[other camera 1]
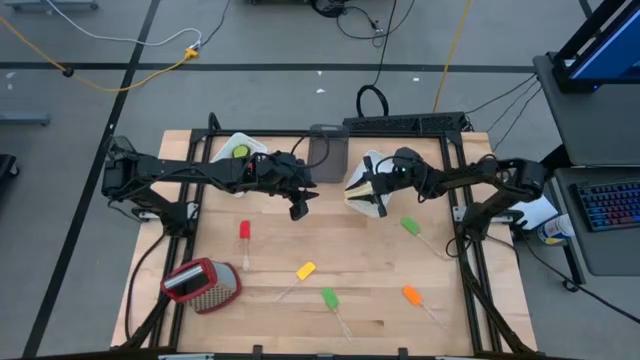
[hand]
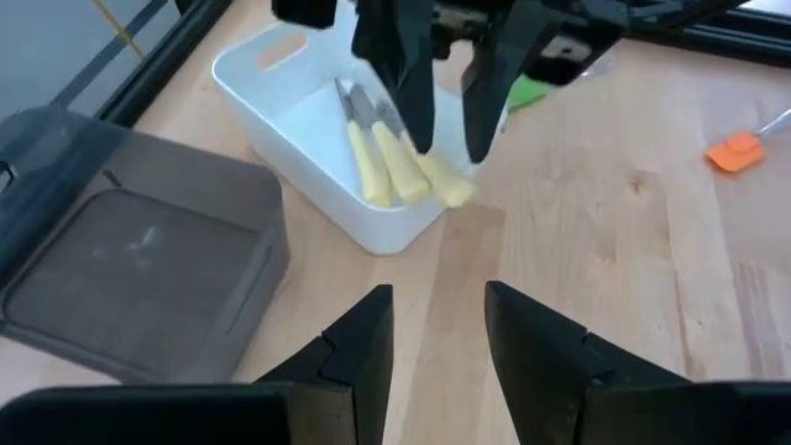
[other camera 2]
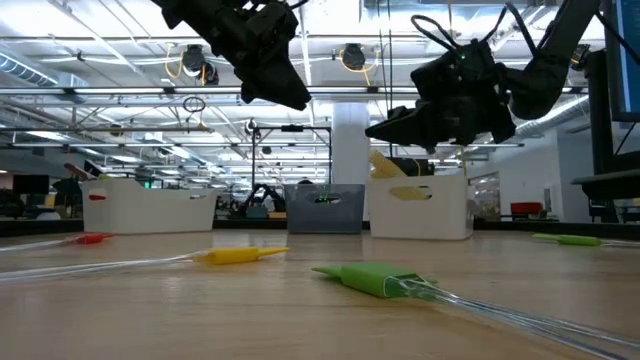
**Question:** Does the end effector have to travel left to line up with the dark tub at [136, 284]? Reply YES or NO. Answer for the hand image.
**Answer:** YES

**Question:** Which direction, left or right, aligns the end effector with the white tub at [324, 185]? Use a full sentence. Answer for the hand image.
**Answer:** For alignment with the white tub at [324, 185], the direction of travel is left.

